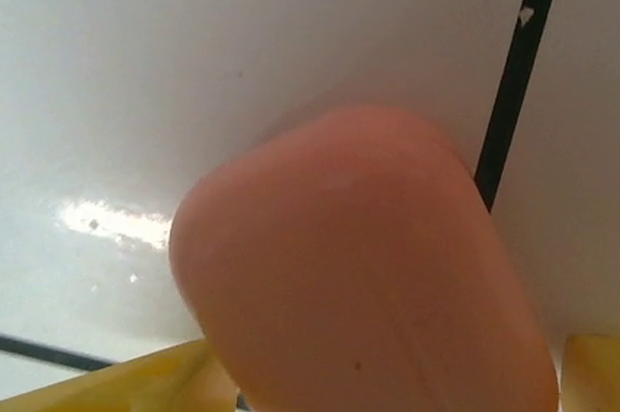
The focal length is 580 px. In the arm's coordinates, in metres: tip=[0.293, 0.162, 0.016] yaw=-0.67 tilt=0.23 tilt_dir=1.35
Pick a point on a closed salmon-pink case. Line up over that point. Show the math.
Closed salmon-pink case: pixel (363, 309)
Going straight down, the gripper lands at: (397, 366)
Error right in the image ~ -0.003 m
Error up in the image ~ 0.020 m
Image right, in the arm's axes = (cos(yaw), sin(yaw)) = (cos(-0.67), sin(-0.67)) = (0.784, -0.621)
Image up, in the arm's axes = (-sin(yaw), cos(yaw)) = (0.621, 0.784)
Move = error right * image right + error up * image up = -0.003 * (0.784, -0.621) + 0.020 * (0.621, 0.784) = (0.010, 0.018) m
New position = tip + move = (0.293, 0.162) + (0.010, 0.018) = (0.303, 0.180) m
Distance to move = sqrt(0.010**2 + 0.018**2) = 0.021 m
Lined up before moving (within 0.02 m)? 0.021 >= 0.02, so no
